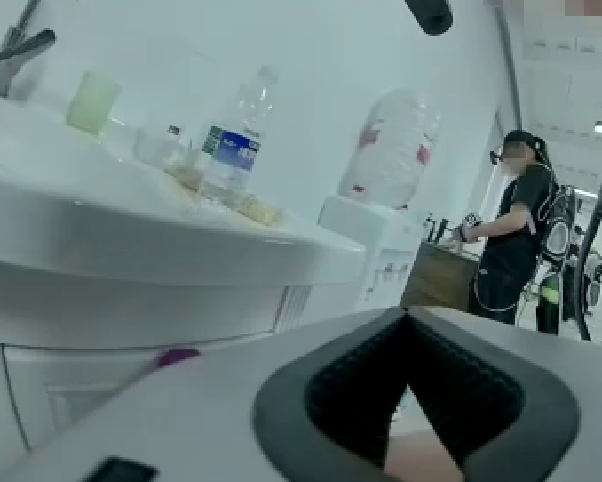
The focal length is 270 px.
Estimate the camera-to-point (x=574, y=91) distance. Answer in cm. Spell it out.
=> One hundred forty-nine centimetres.
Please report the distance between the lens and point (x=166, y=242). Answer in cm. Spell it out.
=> Twenty centimetres.
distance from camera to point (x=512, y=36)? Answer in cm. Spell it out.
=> One hundred thirty-two centimetres.
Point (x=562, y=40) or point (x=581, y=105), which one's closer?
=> Point (x=562, y=40).
